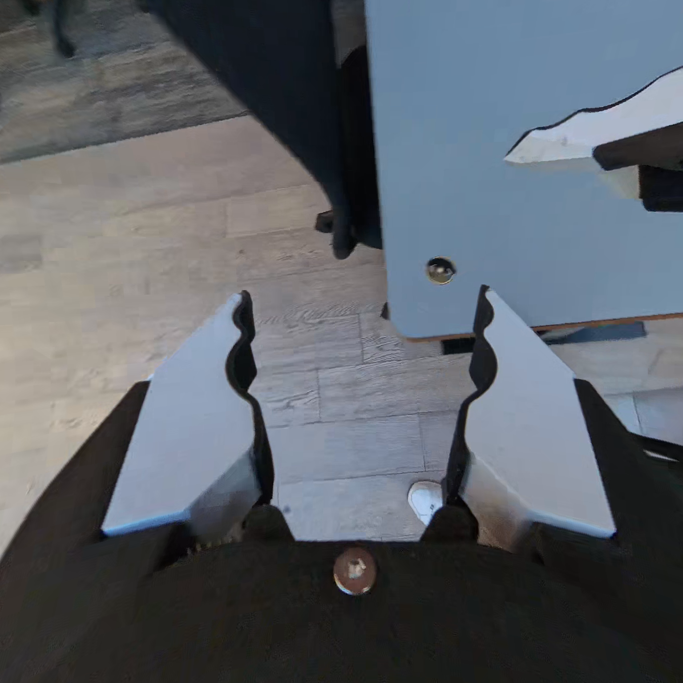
Q1. 20 cm: is the dark upright panel at (239, 9) farther than that from the camera?
A1. yes

Q2. Which of the white shoe at (424, 499) and the wooden floor at (78, 309) is the camera farther from?
A2. wooden floor

Q3. Tell me the distance between the dark upright panel at (239, 9) and the wooden floor at (78, 309). In cm, please. Number only.
A3. 133.3

Q4. How far do you reckon the spot at pixel (50, 188) is from the spot at pixel (505, 19) in cm? Number only.
A4. 173.1

Q5. Seen from the camera, which is farther off, the spot at pixel (505, 19) or the spot at pixel (270, 209)?
A5. spot at pixel (270, 209)

Q6. How far from the camera would you say the small round metal fitting at (440, 270) is in cm? Number only.
A6. 39.7

